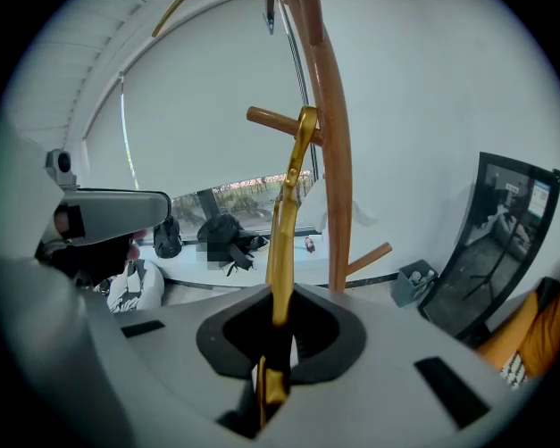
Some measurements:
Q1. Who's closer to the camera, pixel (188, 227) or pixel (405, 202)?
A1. Pixel (188, 227) and pixel (405, 202) differ in depth, and the closer of them is pixel (405, 202).

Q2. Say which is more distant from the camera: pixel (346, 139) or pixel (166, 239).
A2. Ranking pixel (346, 139) and pixel (166, 239) by depth, the farther comes out as pixel (166, 239).

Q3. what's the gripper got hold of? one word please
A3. hanger

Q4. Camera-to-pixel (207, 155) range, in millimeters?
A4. From the viewpoint of this photo, pixel (207, 155) is 827 millimeters away.

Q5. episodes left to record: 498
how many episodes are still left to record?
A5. there are 498 episodes left to record.

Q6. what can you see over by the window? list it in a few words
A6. dark bags, a white blind, a ledge

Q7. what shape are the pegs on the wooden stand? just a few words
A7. short round rods

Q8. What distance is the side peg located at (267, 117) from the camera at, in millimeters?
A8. The estimated depth of the side peg located at (267, 117) from the camera is 122 millimeters.

